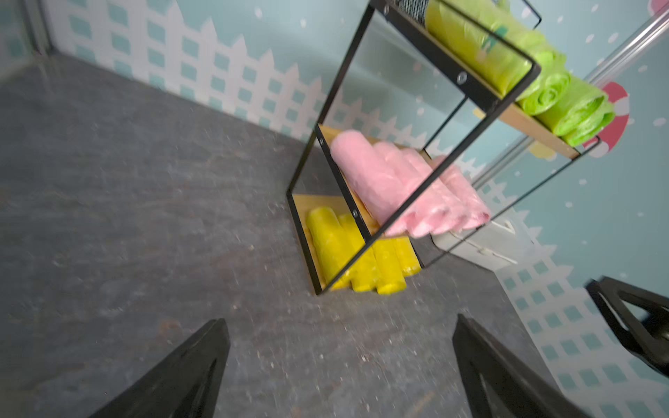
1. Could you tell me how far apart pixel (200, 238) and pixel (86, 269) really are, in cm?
11.9 cm
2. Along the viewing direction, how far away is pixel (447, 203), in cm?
28.2 cm
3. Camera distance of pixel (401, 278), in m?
0.426 m
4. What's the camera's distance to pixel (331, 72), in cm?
56.5 cm
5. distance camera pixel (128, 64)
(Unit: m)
0.496 m
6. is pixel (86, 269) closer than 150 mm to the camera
no
